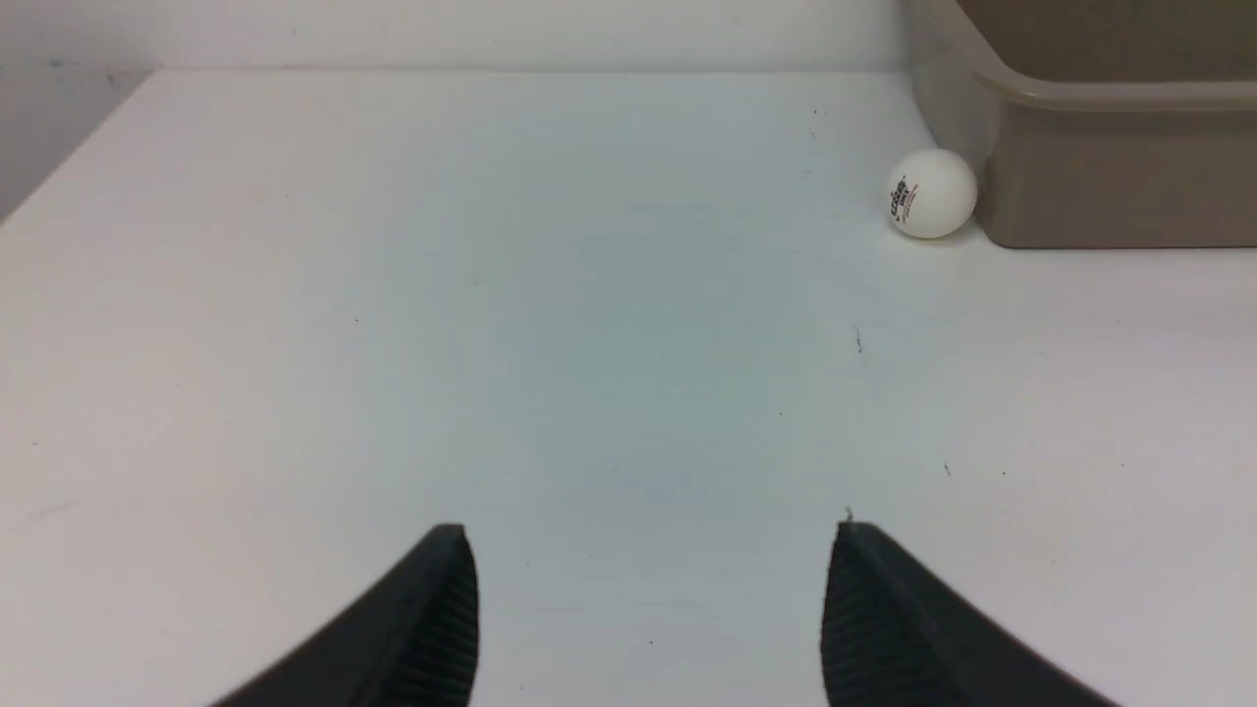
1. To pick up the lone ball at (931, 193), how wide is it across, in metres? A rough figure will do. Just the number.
0.04
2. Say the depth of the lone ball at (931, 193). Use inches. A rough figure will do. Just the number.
15
